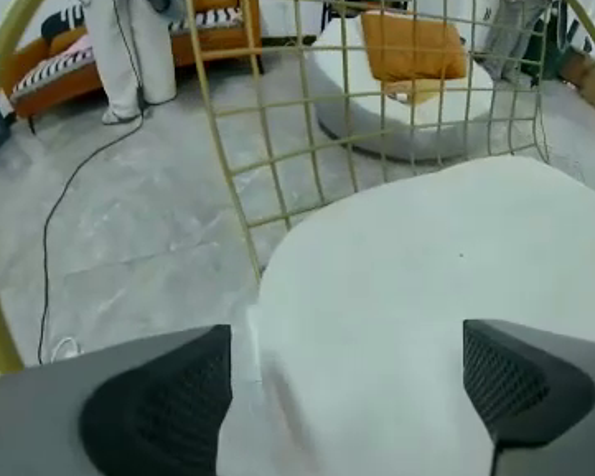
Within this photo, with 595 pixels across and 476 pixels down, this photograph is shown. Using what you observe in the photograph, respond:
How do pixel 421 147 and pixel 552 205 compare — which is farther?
pixel 421 147

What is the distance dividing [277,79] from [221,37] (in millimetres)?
413

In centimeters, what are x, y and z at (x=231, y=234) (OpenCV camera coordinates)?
(-20.3, -0.8, 77.3)

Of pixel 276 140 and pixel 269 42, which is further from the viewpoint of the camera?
pixel 269 42

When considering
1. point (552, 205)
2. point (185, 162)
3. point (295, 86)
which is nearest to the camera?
point (552, 205)

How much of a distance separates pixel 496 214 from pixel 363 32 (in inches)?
48.15

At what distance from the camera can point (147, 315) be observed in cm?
63.0

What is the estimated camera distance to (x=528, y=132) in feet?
3.565

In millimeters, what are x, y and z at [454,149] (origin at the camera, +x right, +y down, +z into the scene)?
(650, -368, 866)

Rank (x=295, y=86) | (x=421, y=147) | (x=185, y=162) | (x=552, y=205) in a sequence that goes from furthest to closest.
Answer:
(x=295, y=86) > (x=185, y=162) > (x=421, y=147) > (x=552, y=205)

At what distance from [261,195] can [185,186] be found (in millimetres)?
291

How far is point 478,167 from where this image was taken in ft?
0.771

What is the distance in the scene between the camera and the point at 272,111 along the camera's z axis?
3.756 ft

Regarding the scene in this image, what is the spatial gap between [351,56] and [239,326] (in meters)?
1.125

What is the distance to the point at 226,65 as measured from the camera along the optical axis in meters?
1.507

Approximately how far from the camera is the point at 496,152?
968 mm

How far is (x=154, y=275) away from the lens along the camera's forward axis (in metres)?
0.695

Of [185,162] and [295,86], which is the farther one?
[295,86]

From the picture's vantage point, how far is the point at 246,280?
2.271 ft

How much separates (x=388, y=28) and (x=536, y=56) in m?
2.495

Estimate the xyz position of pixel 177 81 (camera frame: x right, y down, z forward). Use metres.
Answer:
(-0.810, -0.966, 1.377)

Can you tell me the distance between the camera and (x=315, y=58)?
0.861 metres

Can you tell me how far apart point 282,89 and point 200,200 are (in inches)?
33.81
